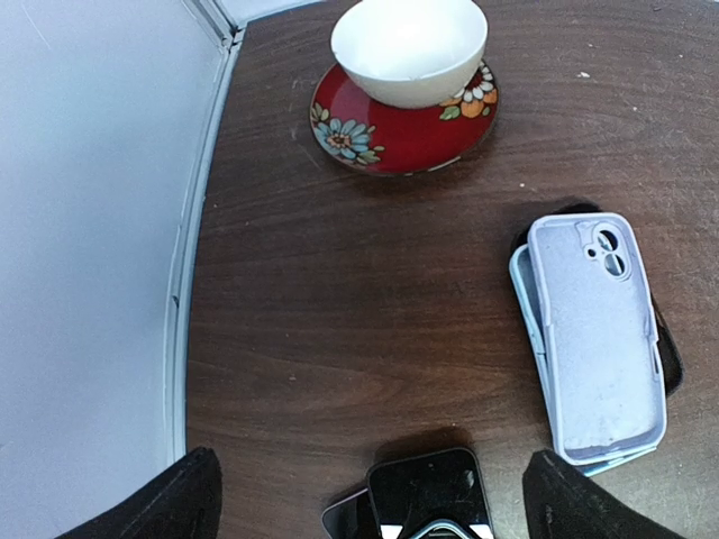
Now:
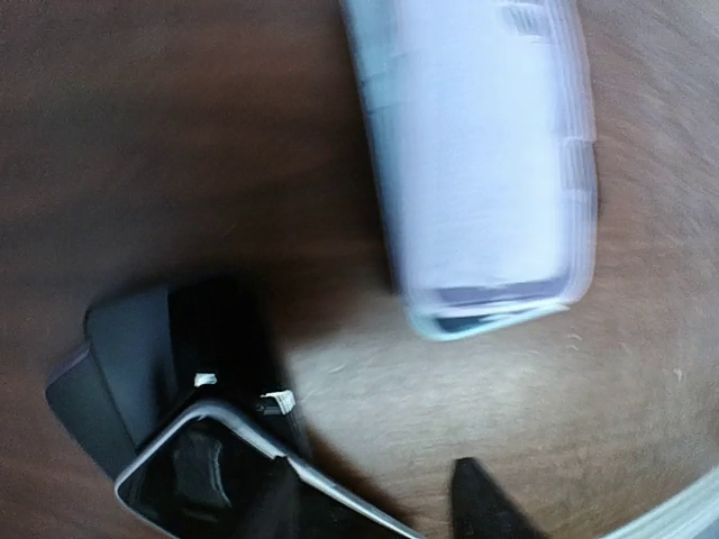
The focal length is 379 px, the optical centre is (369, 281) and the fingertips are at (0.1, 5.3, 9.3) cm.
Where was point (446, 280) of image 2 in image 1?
[579, 444]
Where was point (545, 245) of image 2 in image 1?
[639, 412]
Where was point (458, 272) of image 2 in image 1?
[582, 439]
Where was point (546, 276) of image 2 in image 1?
[642, 431]
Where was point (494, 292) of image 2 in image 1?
[610, 447]
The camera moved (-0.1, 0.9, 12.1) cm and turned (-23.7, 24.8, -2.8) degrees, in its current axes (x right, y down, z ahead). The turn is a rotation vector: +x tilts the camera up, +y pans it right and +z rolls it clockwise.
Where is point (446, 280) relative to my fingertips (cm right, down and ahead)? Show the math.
In image 1: (579, 444)
Lens distortion: too large to triangulate
Estimated depth ≈ 13.4 cm
Right of the camera = (x - centre x) × depth / focal length = (446 - 369) × 13.4 / 379 = 2.7 cm
Down from the camera = (y - centre y) × depth / focal length = (280 - 281) × 13.4 / 379 = 0.0 cm
From the fingertips = (right, down, depth) - fingertips = (2.7, 0.0, 13.4) - (0.1, 5.3, 9.3) = (2.6, -5.3, 4.1) cm
Would closing now pinch that exact spot? no
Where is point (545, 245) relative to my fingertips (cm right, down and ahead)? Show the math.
In image 1: (639, 412)
Lens distortion: too large to triangulate
Estimated depth ≈ 14.2 cm
Right of the camera ≈ 7.1 cm
Down from the camera ≈ -1.5 cm
From the fingertips = (right, down, depth) - fingertips = (7.1, -1.5, 14.2) - (0.1, 5.3, 9.3) = (7.0, -6.8, 4.9) cm
Would closing now pinch that exact spot? no
